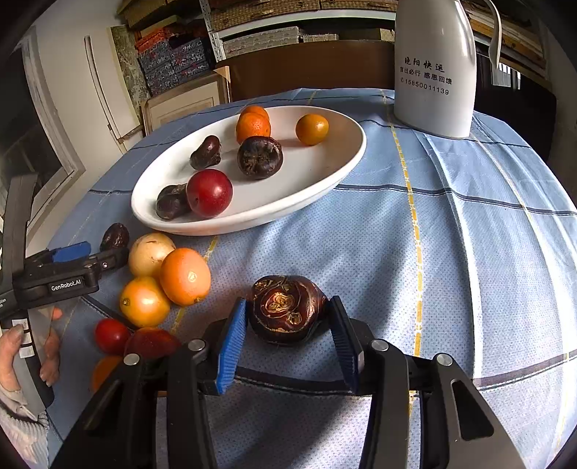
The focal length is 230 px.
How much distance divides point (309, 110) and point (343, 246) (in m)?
0.218

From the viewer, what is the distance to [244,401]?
0.313 feet

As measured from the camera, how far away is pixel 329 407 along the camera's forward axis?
8.7 centimetres

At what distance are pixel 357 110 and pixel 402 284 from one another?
33.6cm

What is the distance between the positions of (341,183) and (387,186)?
4.4cm

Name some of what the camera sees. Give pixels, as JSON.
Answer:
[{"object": "water chestnut", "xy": [285, 308]}]

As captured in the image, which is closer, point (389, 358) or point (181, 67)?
point (389, 358)

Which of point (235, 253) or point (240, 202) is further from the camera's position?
point (240, 202)

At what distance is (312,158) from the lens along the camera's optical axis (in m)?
0.232

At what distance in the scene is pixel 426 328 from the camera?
10.4 centimetres

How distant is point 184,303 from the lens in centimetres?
12.6

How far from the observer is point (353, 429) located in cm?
7.6

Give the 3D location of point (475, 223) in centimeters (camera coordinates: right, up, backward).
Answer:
(16.0, 1.2, -14.5)

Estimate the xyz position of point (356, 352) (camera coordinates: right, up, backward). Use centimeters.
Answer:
(2.5, -4.2, -7.0)

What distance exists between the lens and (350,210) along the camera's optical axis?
0.587 ft

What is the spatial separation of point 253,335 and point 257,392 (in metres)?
0.034

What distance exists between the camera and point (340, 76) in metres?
0.862
